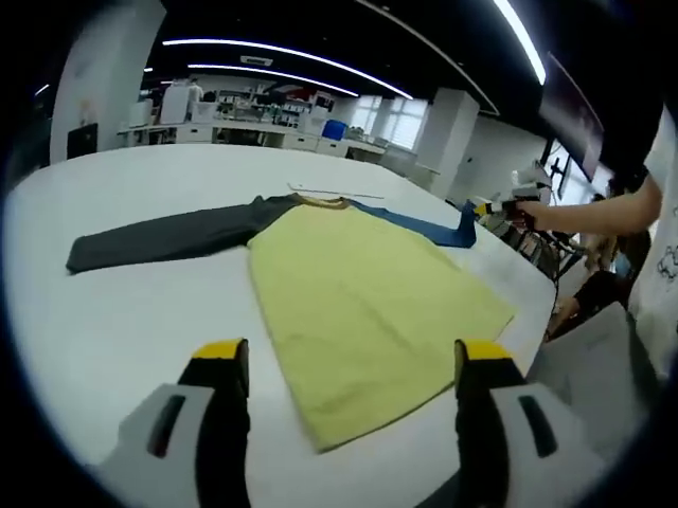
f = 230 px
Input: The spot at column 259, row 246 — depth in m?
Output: Approximately 0.29 m
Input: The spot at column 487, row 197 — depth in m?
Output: Approximately 4.15 m
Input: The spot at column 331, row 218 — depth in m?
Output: Approximately 0.43 m
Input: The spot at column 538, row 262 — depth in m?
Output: Approximately 1.56 m
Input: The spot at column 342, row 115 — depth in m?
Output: Approximately 6.50 m
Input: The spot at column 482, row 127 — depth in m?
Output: Approximately 3.95 m
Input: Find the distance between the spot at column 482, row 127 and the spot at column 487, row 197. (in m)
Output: Approximately 1.71 m
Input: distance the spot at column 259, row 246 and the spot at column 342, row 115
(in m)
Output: Approximately 7.63 m
